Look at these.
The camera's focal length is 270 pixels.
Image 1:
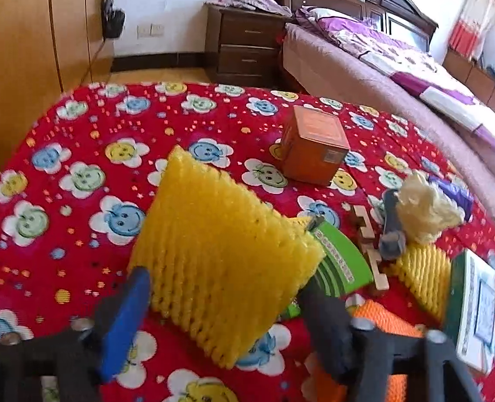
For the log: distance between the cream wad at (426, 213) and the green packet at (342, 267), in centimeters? 7.5
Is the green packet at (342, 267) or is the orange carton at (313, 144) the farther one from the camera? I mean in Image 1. orange carton
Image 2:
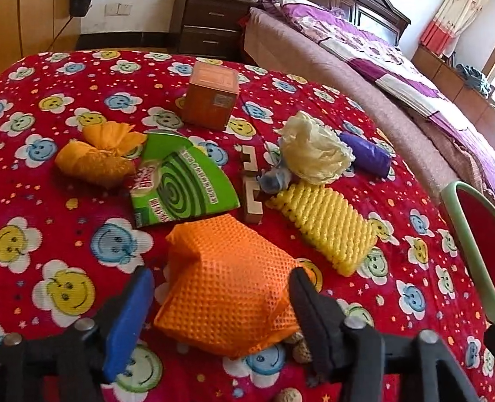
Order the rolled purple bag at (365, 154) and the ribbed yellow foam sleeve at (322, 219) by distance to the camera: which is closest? ribbed yellow foam sleeve
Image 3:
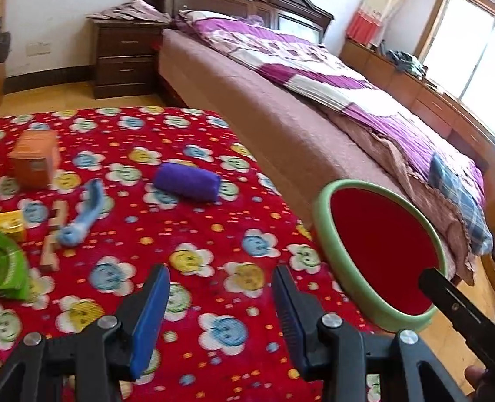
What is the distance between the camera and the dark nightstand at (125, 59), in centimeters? 133.9
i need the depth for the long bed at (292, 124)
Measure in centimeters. 85.9
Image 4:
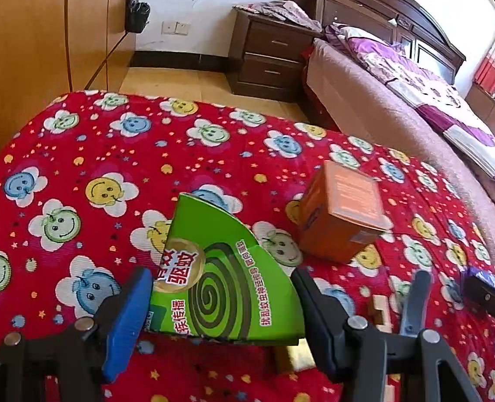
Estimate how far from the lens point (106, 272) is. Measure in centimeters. 13.2
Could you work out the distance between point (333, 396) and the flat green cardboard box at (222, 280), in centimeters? 9.9
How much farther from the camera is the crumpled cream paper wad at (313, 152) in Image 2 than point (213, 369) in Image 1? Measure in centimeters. 7.0
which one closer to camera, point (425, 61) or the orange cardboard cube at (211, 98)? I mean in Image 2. orange cardboard cube at (211, 98)
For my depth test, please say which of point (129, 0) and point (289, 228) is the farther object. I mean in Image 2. point (129, 0)
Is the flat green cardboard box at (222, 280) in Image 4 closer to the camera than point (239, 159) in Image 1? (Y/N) Y
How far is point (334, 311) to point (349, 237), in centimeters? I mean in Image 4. 8.4
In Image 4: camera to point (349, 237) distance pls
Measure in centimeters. 15.9
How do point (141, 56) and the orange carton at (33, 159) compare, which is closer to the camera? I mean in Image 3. orange carton at (33, 159)
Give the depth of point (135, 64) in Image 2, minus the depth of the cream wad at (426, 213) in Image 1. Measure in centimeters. 13.3
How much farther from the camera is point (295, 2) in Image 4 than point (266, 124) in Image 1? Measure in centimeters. 112.2
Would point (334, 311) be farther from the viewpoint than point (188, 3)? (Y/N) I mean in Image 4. N
